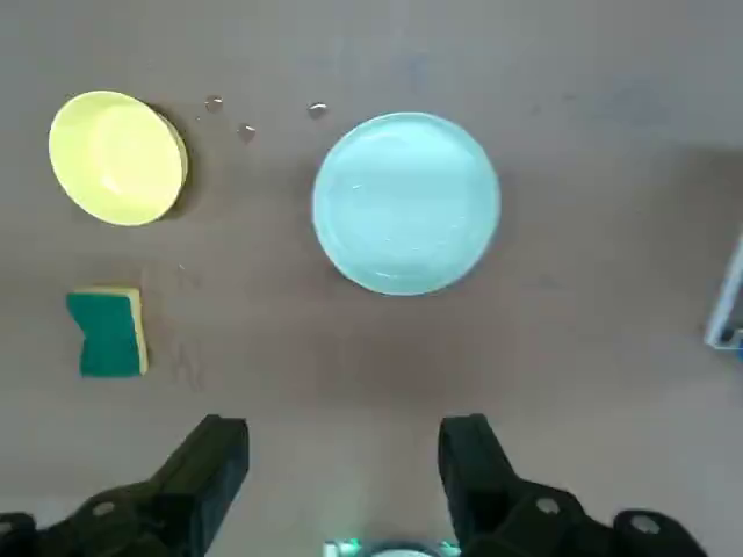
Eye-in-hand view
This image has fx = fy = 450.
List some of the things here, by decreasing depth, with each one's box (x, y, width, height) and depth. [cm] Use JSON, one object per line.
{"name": "green and yellow sponge", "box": [66, 287, 83, 91], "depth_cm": 48.7}
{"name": "light blue plate", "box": [313, 113, 187, 182], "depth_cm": 45.8}
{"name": "yellow bowl", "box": [49, 91, 139, 134], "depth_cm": 43.4}

